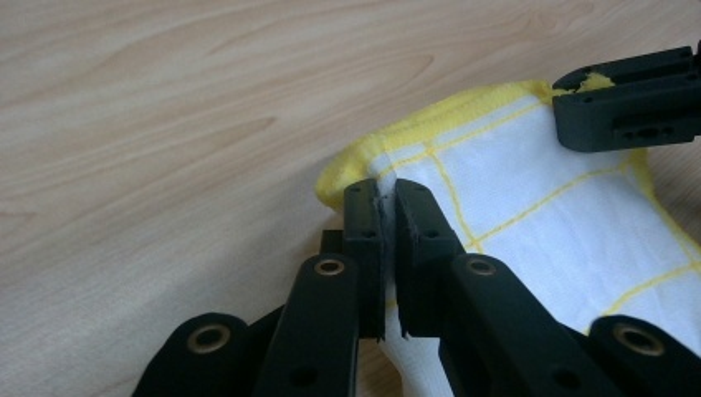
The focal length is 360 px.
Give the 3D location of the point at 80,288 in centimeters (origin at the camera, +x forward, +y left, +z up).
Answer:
(11.3, 8.6, -2.8)

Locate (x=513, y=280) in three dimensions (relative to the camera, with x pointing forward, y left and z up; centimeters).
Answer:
(6.6, -3.0, -1.5)

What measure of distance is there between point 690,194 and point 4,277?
29.9cm

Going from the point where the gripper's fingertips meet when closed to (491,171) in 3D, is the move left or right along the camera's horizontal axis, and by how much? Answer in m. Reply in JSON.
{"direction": "right", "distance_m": 0.036}

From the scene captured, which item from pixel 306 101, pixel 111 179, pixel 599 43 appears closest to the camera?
pixel 111 179

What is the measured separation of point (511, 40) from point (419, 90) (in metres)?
0.085

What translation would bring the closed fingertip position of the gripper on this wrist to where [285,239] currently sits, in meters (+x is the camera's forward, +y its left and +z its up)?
(0.020, 0.034, -0.007)

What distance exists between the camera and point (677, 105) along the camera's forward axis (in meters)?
0.097

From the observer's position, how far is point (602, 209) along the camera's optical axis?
131mm

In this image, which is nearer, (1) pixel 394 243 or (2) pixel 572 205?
(1) pixel 394 243

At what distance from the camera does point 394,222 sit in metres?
0.094

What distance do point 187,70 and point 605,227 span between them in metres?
0.183

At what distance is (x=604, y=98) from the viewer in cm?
10.3

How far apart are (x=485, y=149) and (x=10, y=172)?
0.163 meters

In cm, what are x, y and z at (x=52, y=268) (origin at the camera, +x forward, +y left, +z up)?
(11.4, 9.6, -2.2)

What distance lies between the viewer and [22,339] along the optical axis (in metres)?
0.104

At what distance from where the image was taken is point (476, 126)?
117mm

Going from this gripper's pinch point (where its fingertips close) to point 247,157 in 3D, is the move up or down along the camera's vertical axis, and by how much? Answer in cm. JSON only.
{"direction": "up", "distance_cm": 2.4}

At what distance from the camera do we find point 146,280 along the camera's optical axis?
118 mm

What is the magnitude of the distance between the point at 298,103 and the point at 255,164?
3.8cm

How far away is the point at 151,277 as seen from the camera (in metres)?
0.119

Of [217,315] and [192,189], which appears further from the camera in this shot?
[192,189]

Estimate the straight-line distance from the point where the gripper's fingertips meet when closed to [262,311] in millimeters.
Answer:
50

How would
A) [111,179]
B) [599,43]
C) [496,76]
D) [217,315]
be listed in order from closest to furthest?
[217,315], [111,179], [496,76], [599,43]

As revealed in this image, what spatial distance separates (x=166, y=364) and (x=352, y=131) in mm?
126

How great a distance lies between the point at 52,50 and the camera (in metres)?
0.151
